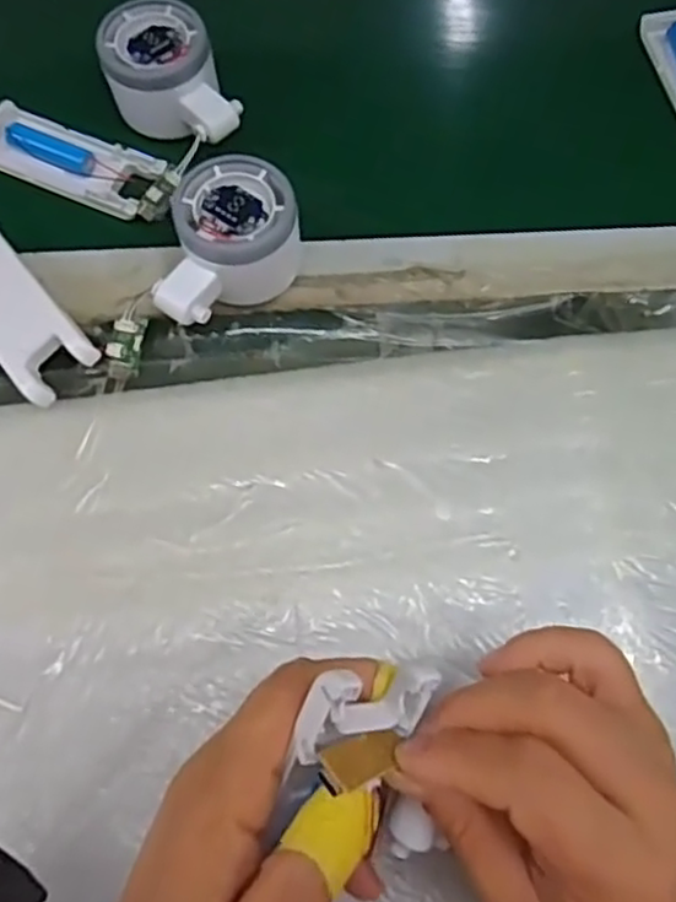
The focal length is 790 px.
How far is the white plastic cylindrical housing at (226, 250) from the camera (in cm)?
39.6
